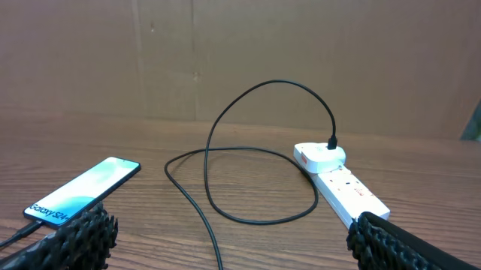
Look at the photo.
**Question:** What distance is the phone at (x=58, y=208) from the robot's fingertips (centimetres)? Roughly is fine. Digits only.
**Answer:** 35

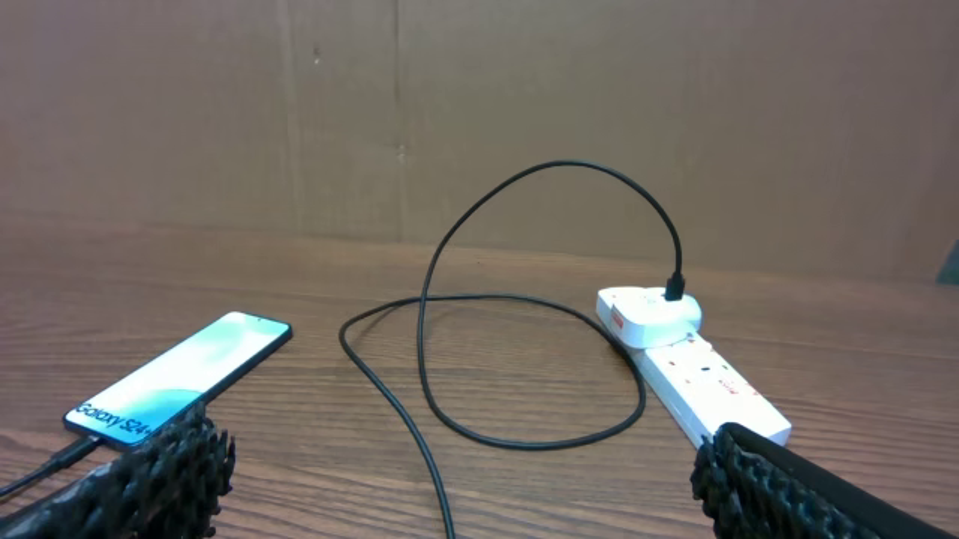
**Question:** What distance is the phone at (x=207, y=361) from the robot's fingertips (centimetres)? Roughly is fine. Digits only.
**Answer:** 37

